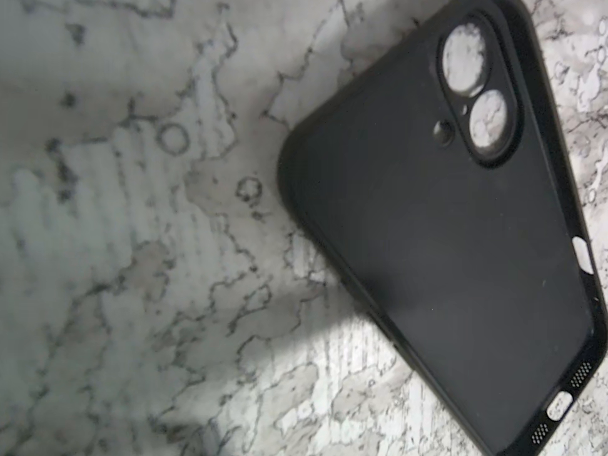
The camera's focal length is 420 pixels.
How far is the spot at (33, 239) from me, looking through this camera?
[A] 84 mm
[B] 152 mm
[A]
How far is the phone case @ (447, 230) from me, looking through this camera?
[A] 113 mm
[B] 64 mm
[A]
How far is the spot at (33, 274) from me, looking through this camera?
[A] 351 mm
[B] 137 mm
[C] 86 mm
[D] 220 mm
[C]
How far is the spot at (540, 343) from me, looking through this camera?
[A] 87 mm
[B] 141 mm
[B]
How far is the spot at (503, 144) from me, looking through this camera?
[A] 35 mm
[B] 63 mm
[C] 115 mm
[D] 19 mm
[C]
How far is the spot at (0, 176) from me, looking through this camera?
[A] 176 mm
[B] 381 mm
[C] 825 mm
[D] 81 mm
[D]
